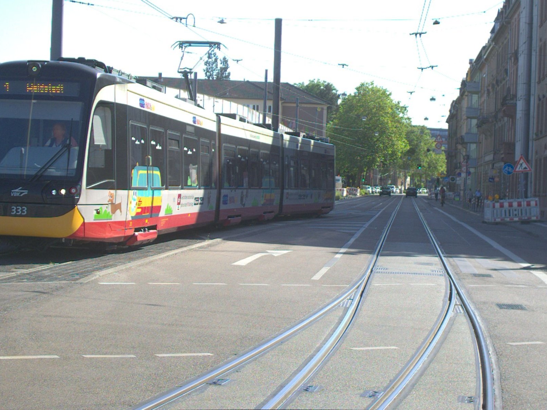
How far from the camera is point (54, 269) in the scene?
63.9 feet

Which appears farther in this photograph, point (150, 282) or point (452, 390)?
point (150, 282)

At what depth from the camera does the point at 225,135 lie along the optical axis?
32.5 m

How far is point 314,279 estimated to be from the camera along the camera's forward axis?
19883 mm

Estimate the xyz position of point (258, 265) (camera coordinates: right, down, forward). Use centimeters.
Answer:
(-29, 113, 2198)

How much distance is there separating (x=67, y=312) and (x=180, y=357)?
317 cm

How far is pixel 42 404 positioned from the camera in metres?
8.24

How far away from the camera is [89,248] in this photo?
813 inches

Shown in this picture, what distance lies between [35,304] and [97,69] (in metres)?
8.02

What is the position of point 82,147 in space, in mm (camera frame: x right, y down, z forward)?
(-3480, -1041, 21297)

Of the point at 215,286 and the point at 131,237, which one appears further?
the point at 131,237

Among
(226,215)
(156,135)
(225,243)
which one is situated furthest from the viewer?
(226,215)

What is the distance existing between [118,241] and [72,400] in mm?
12542

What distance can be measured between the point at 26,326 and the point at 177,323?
1.73 meters

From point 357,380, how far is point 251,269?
11.2 metres

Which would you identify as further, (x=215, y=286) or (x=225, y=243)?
(x=225, y=243)

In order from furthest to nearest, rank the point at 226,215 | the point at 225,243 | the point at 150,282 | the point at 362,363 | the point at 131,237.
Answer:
1. the point at 226,215
2. the point at 225,243
3. the point at 131,237
4. the point at 150,282
5. the point at 362,363

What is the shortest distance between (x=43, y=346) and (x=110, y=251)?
11.4 meters

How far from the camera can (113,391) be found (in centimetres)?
892

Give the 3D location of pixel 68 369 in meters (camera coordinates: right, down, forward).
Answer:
(-1.71, 1.36, 9.77)

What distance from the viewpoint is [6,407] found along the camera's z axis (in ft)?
26.4

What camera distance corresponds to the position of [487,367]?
35.7ft

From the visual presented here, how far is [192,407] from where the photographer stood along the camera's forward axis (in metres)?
8.55
